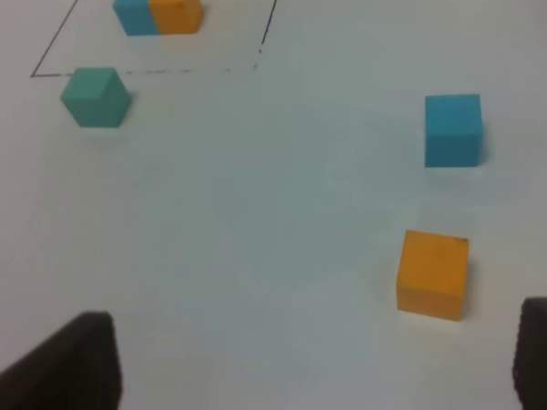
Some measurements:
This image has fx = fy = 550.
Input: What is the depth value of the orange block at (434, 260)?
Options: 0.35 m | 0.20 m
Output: 0.35 m
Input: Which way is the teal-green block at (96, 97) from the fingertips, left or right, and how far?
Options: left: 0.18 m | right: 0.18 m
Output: left: 0.18 m
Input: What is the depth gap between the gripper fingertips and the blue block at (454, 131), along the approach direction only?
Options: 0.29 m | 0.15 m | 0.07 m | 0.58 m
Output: 0.29 m
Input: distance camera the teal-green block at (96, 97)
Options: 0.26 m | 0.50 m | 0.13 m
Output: 0.50 m
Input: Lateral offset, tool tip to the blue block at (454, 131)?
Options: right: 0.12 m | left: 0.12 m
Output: right: 0.12 m
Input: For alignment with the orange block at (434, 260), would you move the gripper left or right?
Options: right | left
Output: right
